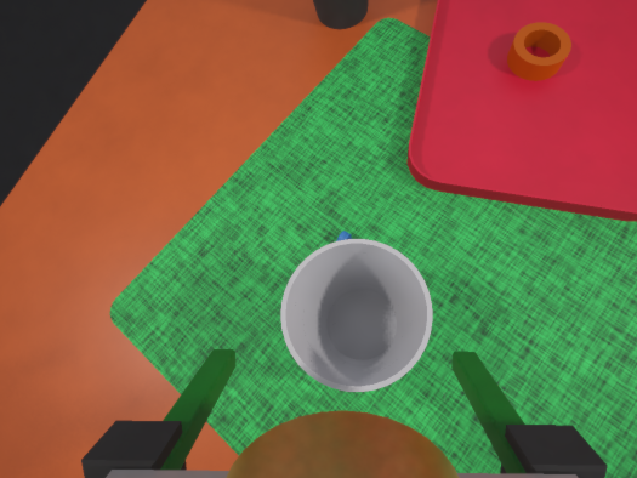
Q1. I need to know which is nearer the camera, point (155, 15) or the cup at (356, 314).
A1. the cup at (356, 314)

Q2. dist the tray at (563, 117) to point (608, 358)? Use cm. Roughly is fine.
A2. roughly 21 centimetres

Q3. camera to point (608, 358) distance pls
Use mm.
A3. roughly 252 millimetres

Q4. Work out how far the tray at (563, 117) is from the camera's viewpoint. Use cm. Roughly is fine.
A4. roughly 32 centimetres

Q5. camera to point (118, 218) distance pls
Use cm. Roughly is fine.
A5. roughly 36 centimetres

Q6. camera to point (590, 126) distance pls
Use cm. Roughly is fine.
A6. roughly 31 centimetres

